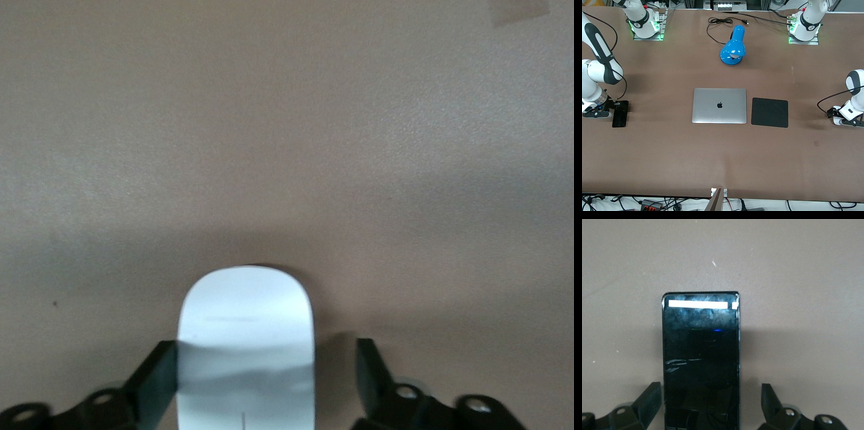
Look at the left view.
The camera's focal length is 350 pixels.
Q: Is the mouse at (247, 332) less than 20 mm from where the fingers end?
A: No.
